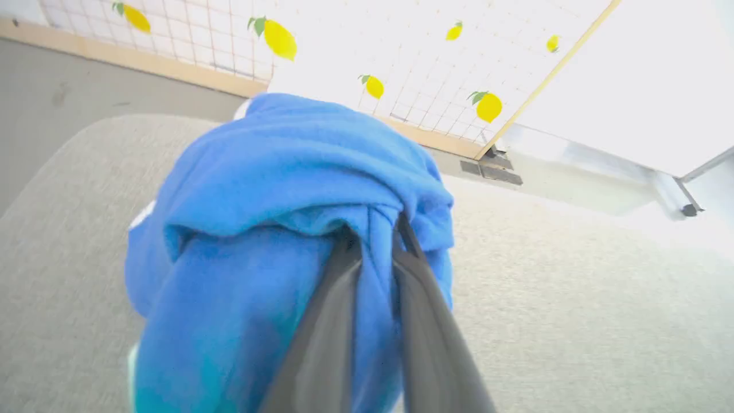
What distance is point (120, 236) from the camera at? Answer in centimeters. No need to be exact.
The depth is 21 centimeters.
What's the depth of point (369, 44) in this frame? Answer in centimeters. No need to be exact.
It's roughly 67 centimeters from the lens.
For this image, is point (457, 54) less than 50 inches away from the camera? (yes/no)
Yes
